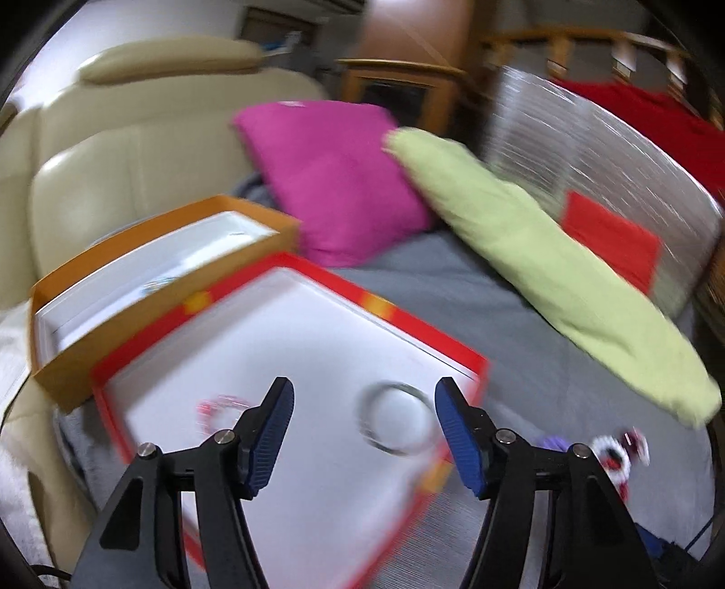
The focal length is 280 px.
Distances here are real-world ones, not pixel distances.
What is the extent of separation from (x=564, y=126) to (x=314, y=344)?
3.337 ft

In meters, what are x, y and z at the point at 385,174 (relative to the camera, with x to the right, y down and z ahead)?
(0.038, -0.220, 0.409)

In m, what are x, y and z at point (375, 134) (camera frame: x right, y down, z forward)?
(0.024, -0.322, 0.436)

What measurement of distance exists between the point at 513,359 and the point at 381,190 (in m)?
0.309

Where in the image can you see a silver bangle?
[395, 418]

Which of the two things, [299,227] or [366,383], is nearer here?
[366,383]

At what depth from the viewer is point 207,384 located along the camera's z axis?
8.01 inches

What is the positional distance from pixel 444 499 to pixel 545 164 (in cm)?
101.2

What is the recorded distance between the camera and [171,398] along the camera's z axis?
186 mm

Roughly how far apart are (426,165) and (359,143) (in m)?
0.124

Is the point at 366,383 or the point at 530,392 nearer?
the point at 366,383

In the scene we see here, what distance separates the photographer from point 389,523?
0.469ft

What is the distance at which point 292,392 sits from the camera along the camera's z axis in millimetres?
107

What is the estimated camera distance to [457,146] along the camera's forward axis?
1.354 feet

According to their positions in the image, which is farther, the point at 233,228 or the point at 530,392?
the point at 233,228

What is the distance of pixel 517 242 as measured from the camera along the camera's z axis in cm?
35.9

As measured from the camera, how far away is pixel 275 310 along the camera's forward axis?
285 millimetres

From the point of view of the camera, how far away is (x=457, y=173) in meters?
0.364
